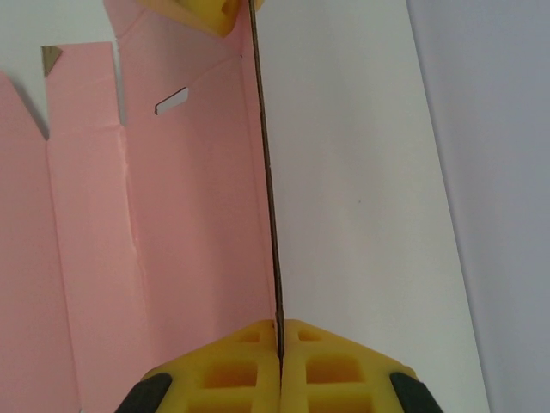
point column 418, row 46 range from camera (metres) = 0.445
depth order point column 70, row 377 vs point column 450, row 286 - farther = point column 450, row 286
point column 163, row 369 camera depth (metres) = 0.066
